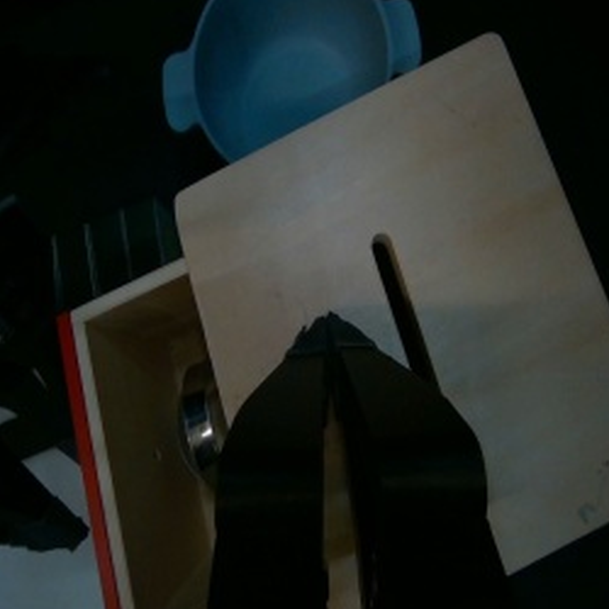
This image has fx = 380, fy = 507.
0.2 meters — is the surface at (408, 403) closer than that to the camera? Yes.
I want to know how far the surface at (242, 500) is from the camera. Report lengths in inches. Roughly 3 inches.
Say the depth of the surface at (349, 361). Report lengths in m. Roughly 0.11 meters.
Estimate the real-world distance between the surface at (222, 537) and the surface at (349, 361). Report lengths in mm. Roughly 52 millimeters.
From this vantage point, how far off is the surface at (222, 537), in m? Roughly 0.07 meters.
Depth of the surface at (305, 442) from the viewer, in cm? Roughly 8 centimeters.
